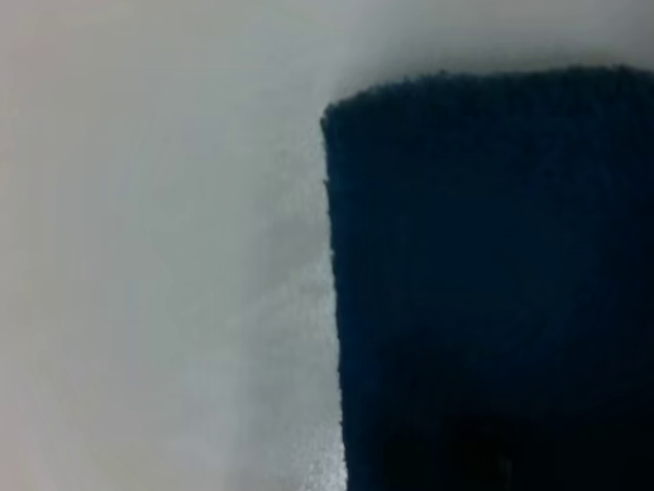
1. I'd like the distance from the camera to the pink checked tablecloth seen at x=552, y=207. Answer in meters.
I can't tell, because I don't see any pink checked tablecloth.
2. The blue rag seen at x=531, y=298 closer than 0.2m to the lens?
Yes
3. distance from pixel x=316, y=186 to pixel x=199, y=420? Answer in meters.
Roughly 0.05m in a straight line.
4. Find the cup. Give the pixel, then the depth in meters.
I can't find the cup in this picture.
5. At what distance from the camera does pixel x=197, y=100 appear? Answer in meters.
Looks like 0.13m.
